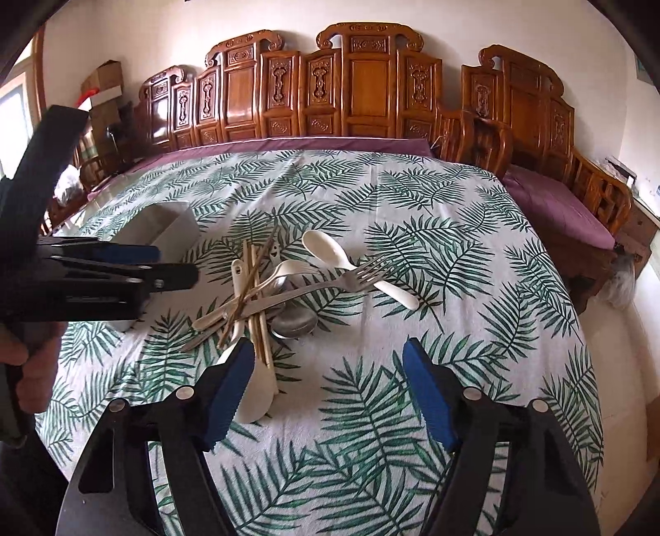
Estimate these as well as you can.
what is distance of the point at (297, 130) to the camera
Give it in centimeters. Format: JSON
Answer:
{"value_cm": 114.4}
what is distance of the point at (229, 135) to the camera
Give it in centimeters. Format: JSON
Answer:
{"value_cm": 122.2}
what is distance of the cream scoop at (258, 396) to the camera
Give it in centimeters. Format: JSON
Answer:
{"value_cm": 17.4}
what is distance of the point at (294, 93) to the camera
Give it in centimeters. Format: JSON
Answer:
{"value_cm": 103.3}
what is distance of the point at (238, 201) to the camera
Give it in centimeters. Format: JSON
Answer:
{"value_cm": 42.1}
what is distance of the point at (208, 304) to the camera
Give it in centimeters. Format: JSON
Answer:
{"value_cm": 25.8}
